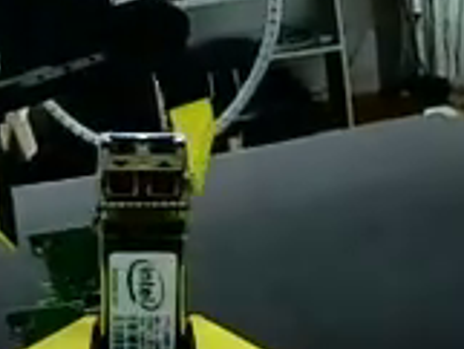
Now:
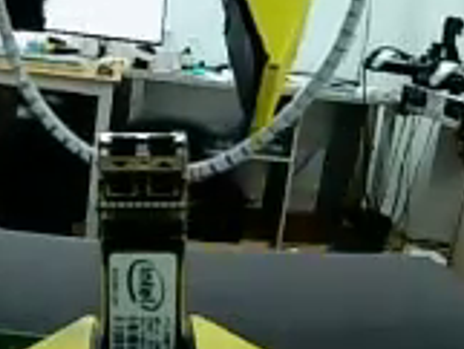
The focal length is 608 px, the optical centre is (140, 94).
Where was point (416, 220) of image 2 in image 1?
out of view
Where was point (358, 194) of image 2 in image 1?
[413, 63]
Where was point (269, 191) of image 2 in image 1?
[331, 81]
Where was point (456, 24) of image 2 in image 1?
out of view
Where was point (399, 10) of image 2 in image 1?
out of view
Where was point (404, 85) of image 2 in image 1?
out of view
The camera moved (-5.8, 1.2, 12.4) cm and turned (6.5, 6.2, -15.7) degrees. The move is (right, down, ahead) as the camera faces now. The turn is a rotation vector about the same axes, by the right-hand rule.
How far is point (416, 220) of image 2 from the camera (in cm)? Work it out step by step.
In image 1: out of view, so can't triangulate
Depth ≈ 245.7 cm
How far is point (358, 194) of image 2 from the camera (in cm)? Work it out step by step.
In image 1: (413, 63)
Lens distortion: too large to triangulate
Depth ≈ 269.4 cm
